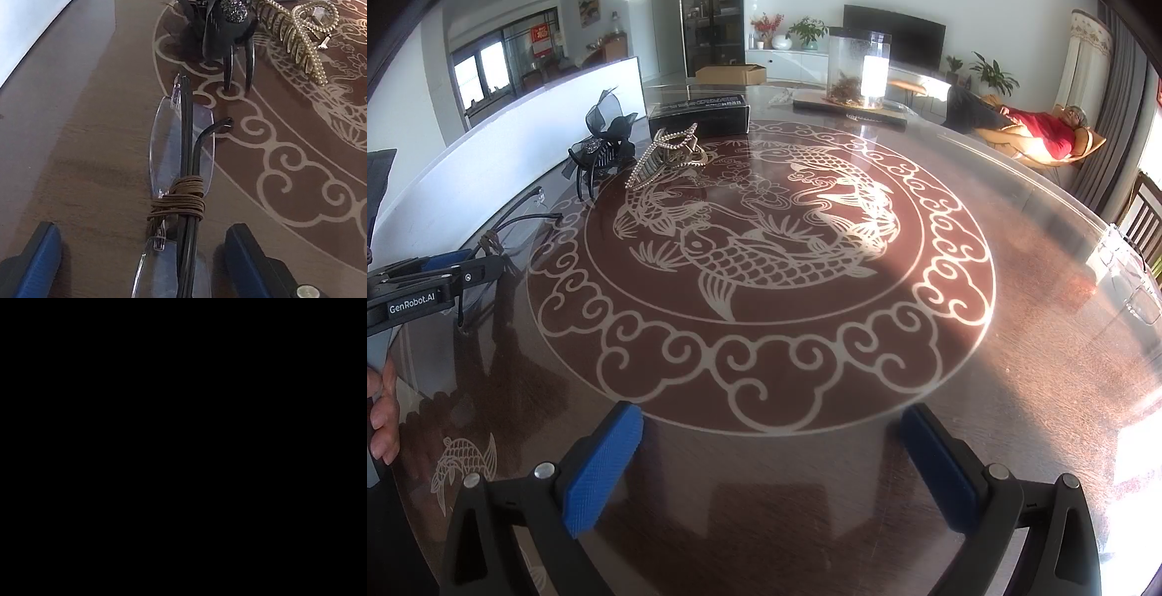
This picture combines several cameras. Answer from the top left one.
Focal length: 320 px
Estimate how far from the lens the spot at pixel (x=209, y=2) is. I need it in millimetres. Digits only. 167
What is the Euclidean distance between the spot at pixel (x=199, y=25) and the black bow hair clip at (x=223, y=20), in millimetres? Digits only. 18
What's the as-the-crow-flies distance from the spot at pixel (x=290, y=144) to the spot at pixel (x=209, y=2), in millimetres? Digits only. 90
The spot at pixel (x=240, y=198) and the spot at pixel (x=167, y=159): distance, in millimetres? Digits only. 39
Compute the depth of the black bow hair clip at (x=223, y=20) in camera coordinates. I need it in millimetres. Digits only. 168
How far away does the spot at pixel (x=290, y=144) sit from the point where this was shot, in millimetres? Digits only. 166
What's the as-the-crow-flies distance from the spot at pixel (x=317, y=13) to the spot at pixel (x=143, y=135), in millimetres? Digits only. 175
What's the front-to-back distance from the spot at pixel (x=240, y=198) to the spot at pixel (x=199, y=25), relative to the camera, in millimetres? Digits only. 36
